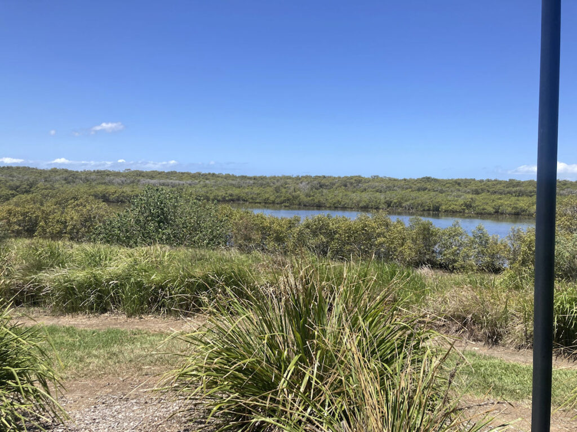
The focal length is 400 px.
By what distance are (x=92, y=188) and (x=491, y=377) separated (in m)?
39.8

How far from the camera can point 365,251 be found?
19.3 metres

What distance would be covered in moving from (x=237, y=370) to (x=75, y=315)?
5831mm

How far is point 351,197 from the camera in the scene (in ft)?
146

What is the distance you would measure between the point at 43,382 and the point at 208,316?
1230 millimetres

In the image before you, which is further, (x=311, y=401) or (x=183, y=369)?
(x=183, y=369)

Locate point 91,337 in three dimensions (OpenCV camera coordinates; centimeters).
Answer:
(-293, 181, 595)

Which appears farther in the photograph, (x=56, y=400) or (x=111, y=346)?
(x=111, y=346)

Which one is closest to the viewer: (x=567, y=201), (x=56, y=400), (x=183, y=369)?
(x=183, y=369)

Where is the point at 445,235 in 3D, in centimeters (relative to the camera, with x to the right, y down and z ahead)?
(747, 95, 1908)

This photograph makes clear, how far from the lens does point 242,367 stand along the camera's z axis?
2.83 meters

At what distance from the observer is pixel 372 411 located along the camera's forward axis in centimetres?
213

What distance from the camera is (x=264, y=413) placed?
2.71 m

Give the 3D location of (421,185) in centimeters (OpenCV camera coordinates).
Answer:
(1867, -432, 5641)

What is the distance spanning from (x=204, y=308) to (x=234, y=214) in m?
17.6

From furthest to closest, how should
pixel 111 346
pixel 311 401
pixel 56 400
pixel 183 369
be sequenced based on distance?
pixel 111 346, pixel 56 400, pixel 183 369, pixel 311 401

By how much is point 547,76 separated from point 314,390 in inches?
90.0

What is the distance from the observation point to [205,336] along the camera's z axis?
3256 millimetres

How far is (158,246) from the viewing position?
978cm

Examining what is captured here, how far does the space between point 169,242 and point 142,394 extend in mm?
11835

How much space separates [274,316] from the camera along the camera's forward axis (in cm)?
306

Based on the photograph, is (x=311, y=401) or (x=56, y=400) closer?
(x=311, y=401)

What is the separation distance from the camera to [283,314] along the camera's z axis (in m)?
3.01
